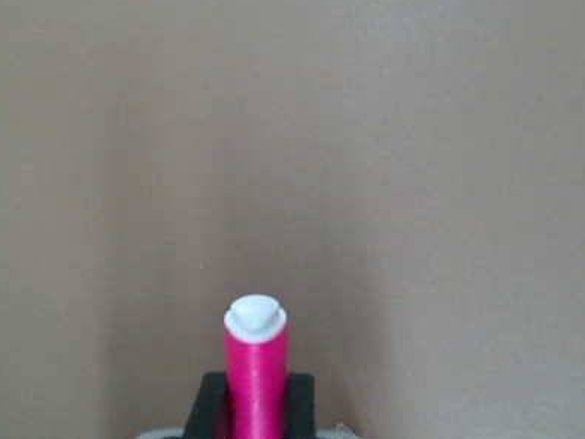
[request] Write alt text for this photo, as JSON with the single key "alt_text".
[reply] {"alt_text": "A bright pink cylinder with a white top held between dark gripper fingers, against a plain brownish-grey surface."}
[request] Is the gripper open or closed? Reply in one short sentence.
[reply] The gripper is closed around an object.
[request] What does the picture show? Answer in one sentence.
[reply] It shows a bright pink cylindrical object with a white top, held between two dark gripper fingers in front of a plain brownish-grey surface.
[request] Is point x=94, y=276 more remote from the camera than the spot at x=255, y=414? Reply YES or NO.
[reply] YES
